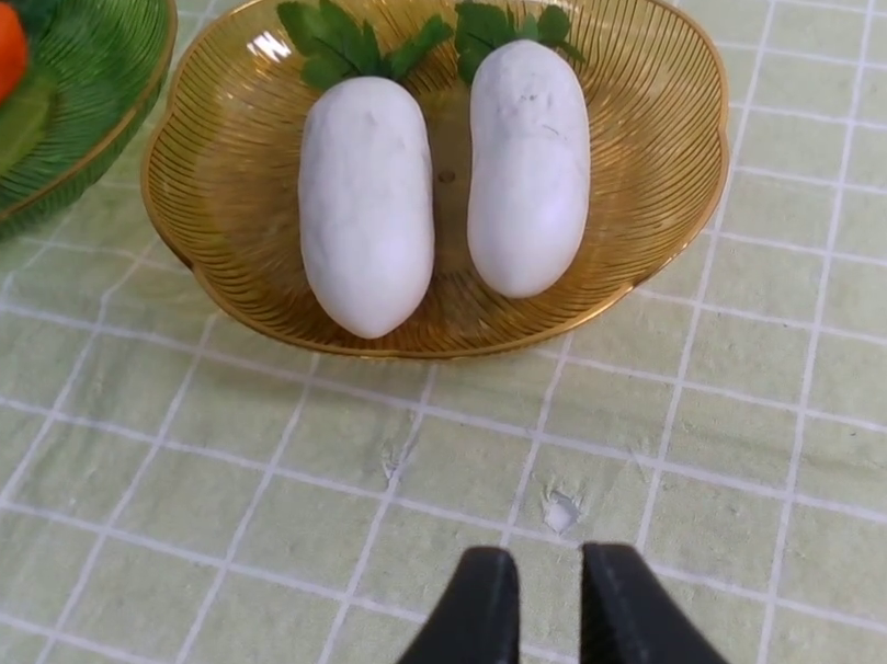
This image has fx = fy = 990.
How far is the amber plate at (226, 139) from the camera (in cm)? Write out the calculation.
Actual size ≈ 24.4 cm
Edges: (146, 153), (728, 153)
Size in the image = 728 − 146 = 582 px
Distance from the camera = focal length × actual size ÷ size in the image = 990 × 24.4 ÷ 582 = 41.5 cm
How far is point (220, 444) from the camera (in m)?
0.388
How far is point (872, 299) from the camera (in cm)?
41.0
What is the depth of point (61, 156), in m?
0.469
